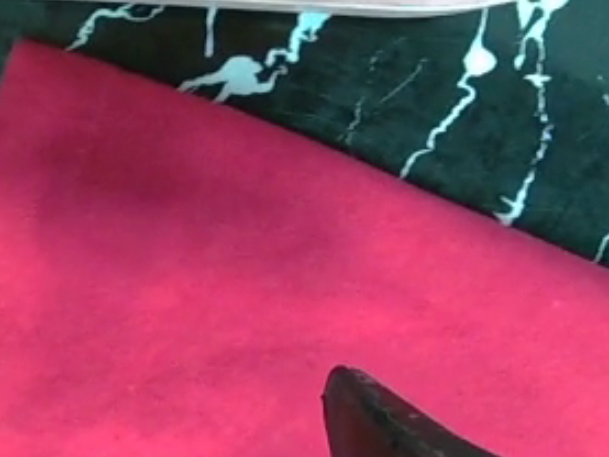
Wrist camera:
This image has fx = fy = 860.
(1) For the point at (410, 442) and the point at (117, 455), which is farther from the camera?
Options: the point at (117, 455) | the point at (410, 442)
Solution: the point at (117, 455)
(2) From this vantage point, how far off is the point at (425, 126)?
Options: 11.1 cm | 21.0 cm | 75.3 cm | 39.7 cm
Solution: 21.0 cm
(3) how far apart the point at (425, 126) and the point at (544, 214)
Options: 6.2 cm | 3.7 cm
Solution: 3.7 cm
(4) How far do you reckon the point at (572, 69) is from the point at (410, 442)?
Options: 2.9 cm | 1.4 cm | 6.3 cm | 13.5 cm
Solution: 13.5 cm
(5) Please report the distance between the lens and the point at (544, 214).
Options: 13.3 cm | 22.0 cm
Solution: 22.0 cm
